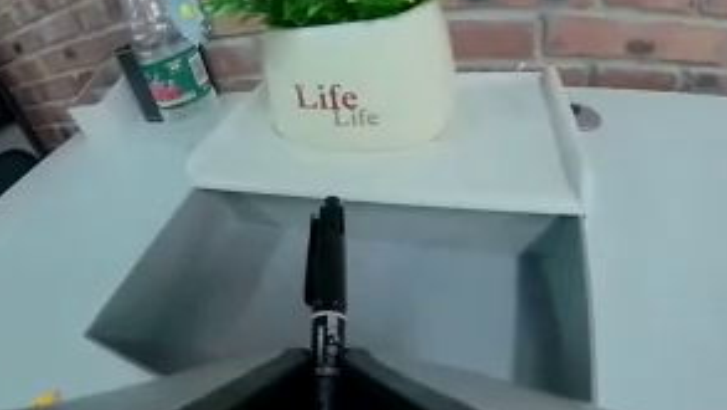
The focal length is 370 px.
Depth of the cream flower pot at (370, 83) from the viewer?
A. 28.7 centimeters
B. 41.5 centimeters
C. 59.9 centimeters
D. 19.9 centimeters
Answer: D.
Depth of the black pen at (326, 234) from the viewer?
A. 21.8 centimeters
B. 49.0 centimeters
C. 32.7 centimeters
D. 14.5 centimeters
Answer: D.
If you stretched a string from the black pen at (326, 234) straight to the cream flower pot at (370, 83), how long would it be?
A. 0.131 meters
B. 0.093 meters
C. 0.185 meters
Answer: B.
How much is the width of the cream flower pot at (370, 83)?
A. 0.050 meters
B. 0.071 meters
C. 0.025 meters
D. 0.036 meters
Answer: B.
